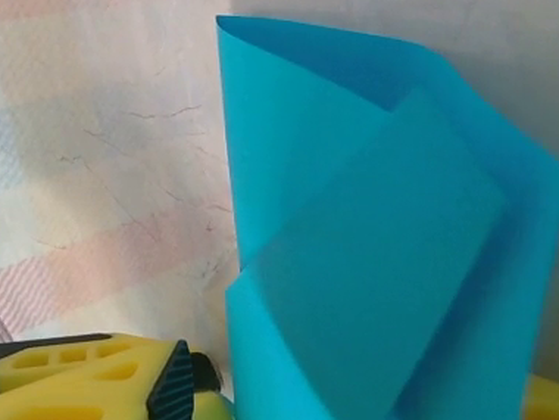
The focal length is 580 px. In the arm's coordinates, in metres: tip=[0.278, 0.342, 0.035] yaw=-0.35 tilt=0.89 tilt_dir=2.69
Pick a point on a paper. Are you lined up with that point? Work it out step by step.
Paper: at (387, 238)
Going straight down, the gripper lands at: (298, 362)
Error right in the picture ≈ 0.014 m
Error up in the picture ≈ 0.028 m
Picture right, in the arm's axes = (cos(yaw), sin(yaw)) = (cos(-0.35), sin(-0.35)) = (0.939, -0.343)
Picture up, in the arm's axes = (-sin(yaw), cos(yaw)) = (0.343, 0.939)
Move = error right · picture right + error up · picture up = 0.014 · (0.939, -0.343) + 0.028 · (0.343, 0.939) = (0.023, 0.021) m
Target = tip + move = (0.278, 0.342) + (0.023, 0.021) = (0.301, 0.363) m
Distance to move = √(0.023² + 0.021²) = 0.031 m
Lined up (within 0.02 m)? 0.031 ≥ 0.02, so no
